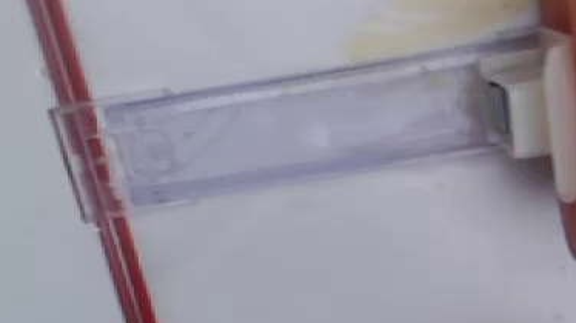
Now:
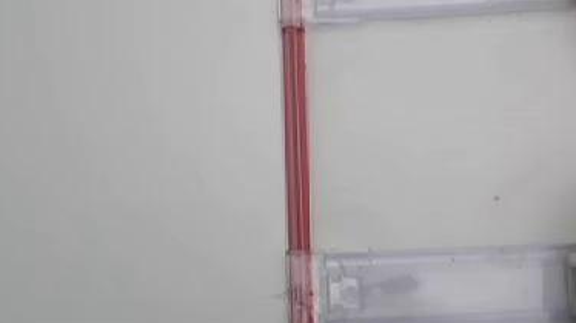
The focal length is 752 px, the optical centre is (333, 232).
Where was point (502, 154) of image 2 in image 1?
out of view
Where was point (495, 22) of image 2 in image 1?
[370, 181]
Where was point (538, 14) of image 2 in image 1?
[426, 165]
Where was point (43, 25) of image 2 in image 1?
out of view
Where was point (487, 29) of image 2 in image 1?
[361, 192]
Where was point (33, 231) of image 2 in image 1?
out of view
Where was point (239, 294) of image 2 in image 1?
out of view
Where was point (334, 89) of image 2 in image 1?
[180, 285]
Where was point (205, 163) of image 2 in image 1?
out of view
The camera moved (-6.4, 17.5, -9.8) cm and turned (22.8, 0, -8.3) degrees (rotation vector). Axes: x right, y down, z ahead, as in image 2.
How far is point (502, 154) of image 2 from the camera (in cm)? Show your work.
Same point in image 1: out of view, so can't triangulate
Depth ≈ 32.9 cm
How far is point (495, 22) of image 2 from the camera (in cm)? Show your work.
Same point in image 1: (370, 181)
Lens distortion: small
Without the rotation = (370, 181) rotated by (-22.8, 0, 8.3) degrees = (357, 495)
Disparity in y = 495 - 22 = 473 px
Pixels from centre = 495 - 232 = 263 px
Depth = (focal length · move down - pixels from centre · move ahead) / disparity = (752 · 17.5 - 263 · (-9.8)) / 473 = (13160 - (-2577.4)) / 473 = 15737.4 / 473 = 33.3 cm
